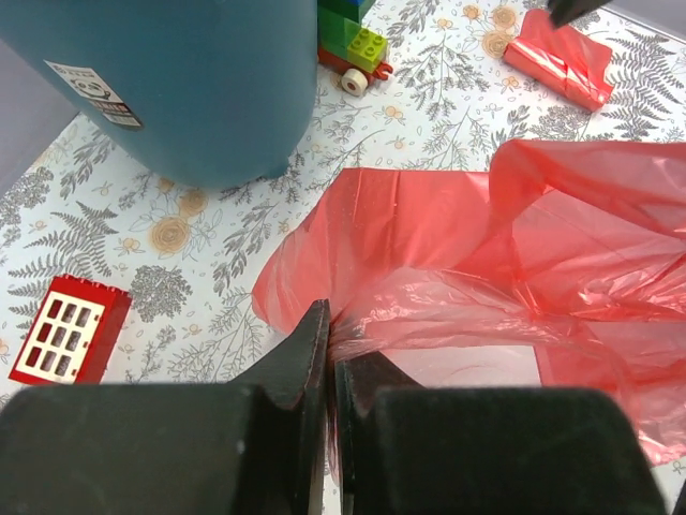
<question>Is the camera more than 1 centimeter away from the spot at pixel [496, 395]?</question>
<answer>yes</answer>
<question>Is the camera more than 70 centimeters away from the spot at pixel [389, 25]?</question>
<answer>no</answer>
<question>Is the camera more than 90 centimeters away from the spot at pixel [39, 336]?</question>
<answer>no</answer>
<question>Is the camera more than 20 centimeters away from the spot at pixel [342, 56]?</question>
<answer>yes</answer>
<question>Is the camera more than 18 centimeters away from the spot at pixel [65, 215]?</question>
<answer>yes</answer>
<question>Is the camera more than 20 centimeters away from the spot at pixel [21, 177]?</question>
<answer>yes</answer>
